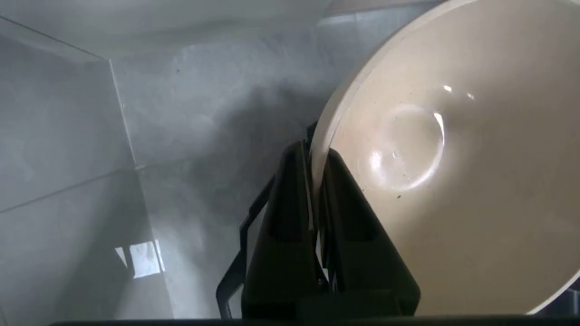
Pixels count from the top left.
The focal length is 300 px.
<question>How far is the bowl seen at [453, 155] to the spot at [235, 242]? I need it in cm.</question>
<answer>The real-world distance between the bowl seen at [453, 155] and the spot at [235, 242] is approximately 65.8 centimetres.</answer>
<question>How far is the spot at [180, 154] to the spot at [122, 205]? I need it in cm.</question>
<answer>The real-world distance between the spot at [180, 154] and the spot at [122, 205] is approximately 15.9 centimetres.</answer>
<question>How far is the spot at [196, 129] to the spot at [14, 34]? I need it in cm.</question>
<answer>The real-world distance between the spot at [196, 129] and the spot at [14, 34] is approximately 34.2 centimetres.</answer>
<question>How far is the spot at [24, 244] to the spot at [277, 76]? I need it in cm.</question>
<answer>The real-world distance between the spot at [24, 244] and the spot at [277, 76] is approximately 51.9 centimetres.</answer>
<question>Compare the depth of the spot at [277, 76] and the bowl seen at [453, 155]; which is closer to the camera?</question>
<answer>Weighing the spot at [277, 76] against the bowl seen at [453, 155] for camera distance, the nearer is the bowl seen at [453, 155].</answer>
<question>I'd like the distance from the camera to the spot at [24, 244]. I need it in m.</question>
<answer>The camera is separated from the spot at [24, 244] by 0.344 metres.</answer>
